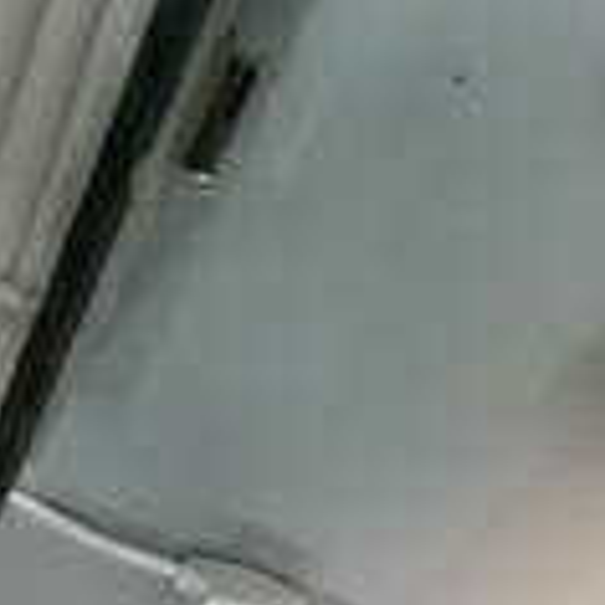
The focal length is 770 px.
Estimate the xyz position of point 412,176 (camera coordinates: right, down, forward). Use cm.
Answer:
(3.7, -4.2, 26.2)

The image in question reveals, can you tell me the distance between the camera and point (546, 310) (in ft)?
0.921

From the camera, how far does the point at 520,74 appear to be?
24.6 cm

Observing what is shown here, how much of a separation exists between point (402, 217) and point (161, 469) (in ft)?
0.480

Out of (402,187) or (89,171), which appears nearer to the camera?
(89,171)

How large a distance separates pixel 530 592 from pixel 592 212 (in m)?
0.176

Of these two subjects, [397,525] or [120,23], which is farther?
[397,525]

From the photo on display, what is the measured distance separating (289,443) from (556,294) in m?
0.119

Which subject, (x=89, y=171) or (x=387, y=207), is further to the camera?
(x=387, y=207)

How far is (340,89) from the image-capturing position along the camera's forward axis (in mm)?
252

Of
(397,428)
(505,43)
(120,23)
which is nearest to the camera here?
(120,23)

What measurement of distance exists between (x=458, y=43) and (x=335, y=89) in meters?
0.040

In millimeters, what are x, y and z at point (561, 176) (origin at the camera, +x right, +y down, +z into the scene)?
(86, -42, 259)

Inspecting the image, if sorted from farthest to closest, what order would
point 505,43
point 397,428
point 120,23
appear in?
point 397,428
point 505,43
point 120,23

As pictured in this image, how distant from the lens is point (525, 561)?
0.333 metres

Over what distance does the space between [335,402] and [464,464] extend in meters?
0.060

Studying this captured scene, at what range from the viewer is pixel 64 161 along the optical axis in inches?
6.48

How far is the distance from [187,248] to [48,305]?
0.390 ft

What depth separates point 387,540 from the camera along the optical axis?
33.3 cm

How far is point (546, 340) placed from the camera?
0.286m

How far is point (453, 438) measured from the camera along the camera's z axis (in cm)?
30.8

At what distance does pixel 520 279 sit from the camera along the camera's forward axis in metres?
0.276

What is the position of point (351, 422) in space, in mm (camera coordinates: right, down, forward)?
(19, 48, 308)
